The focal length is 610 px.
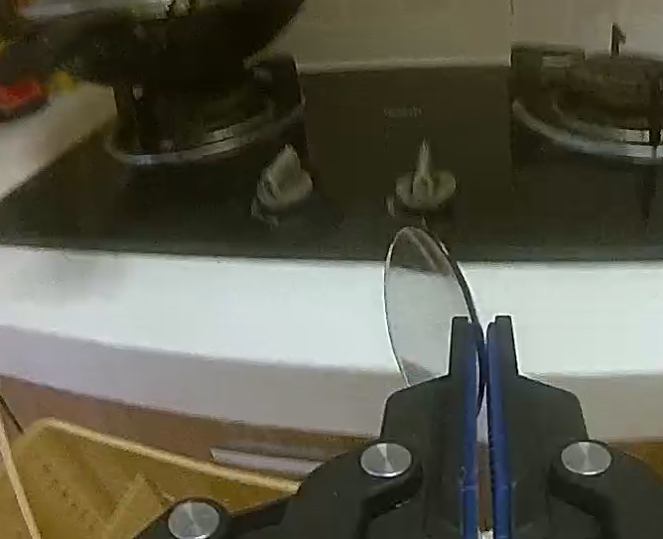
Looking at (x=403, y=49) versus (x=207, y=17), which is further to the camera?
(x=403, y=49)

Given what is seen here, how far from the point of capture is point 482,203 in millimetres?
394

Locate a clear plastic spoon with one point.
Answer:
(425, 301)

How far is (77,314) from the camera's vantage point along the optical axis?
1.193 feet

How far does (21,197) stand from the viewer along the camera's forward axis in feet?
1.728

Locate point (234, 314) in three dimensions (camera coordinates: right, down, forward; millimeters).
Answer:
(-55, 25, 341)

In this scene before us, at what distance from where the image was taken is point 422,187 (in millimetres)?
387

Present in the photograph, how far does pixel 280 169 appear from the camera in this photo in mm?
414

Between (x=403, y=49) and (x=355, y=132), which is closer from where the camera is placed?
(x=355, y=132)

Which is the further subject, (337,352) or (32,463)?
(337,352)

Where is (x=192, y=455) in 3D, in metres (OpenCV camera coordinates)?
(-0.099, 0.126, 0.397)

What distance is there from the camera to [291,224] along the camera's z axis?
408 millimetres

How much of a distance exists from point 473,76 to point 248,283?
0.403m

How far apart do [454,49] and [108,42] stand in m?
0.487

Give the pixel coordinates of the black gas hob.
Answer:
(445,162)

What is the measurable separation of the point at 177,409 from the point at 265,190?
0.160 meters

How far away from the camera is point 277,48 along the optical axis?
837 mm

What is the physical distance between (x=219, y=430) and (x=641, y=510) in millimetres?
337

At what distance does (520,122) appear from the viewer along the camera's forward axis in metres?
0.497
